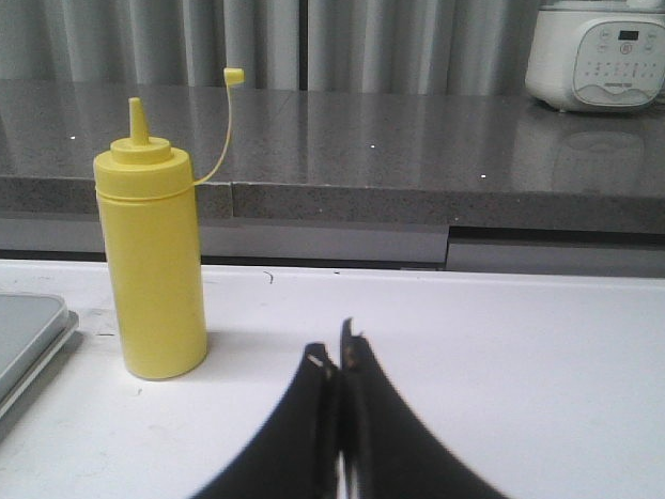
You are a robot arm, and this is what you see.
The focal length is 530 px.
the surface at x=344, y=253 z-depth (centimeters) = 57
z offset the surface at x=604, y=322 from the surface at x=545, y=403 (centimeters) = 10
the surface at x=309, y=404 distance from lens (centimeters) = 9
